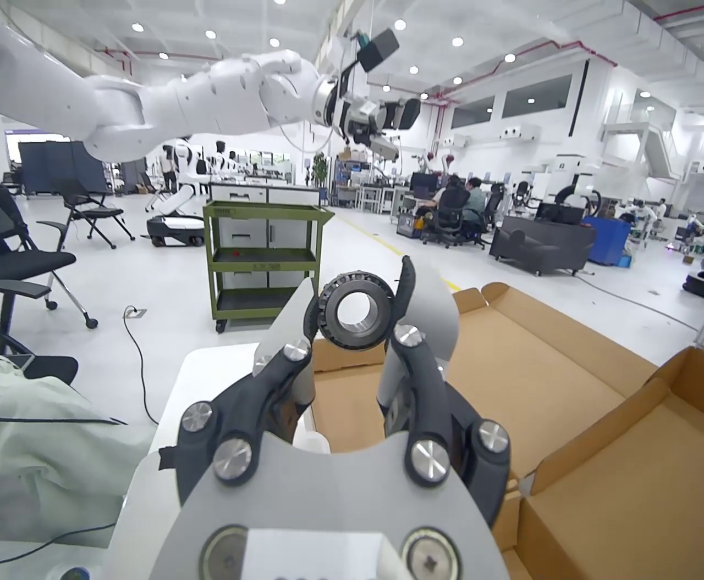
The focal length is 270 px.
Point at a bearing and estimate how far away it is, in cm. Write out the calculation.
Position in the image: (355, 340)
Edge pixels: (350, 350), (360, 271)
Size in pixels = √((360 − 350)² + (350 − 271)²) = 80 px
True size ≈ 3.6 cm
Distance = focal length × true size / size in pixels = 270 × 3.6 / 80 = 12.2 cm
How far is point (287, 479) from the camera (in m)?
0.055
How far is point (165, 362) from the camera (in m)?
1.352
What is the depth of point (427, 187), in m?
4.979
